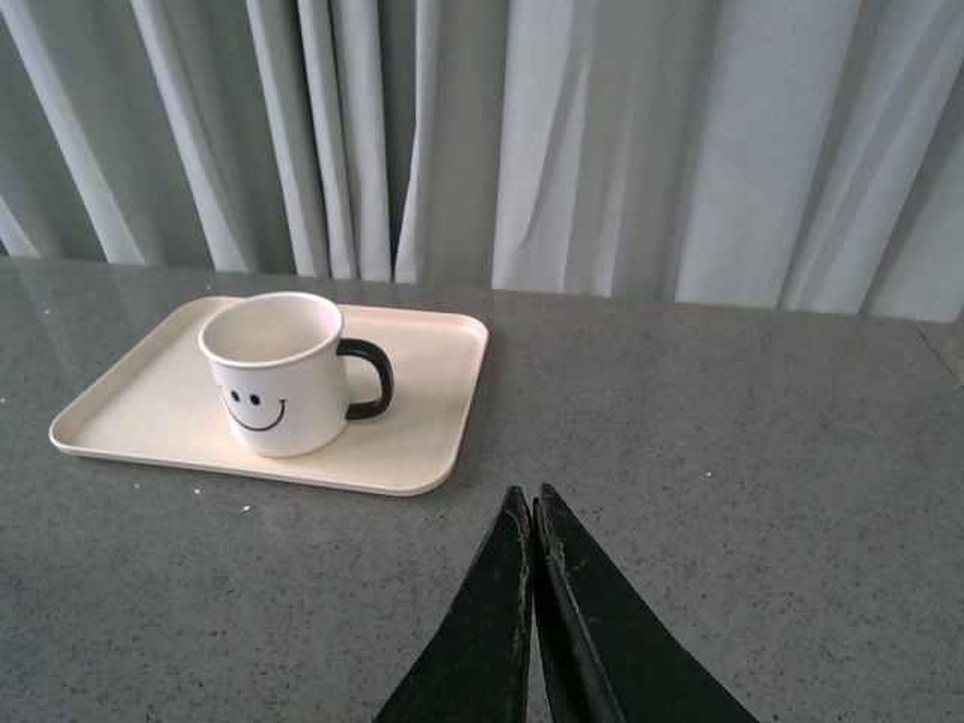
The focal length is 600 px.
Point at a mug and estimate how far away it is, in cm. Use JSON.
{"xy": [276, 347], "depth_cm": 45.9}
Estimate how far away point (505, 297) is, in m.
0.64
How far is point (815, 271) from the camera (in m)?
0.57
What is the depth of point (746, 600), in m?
0.34
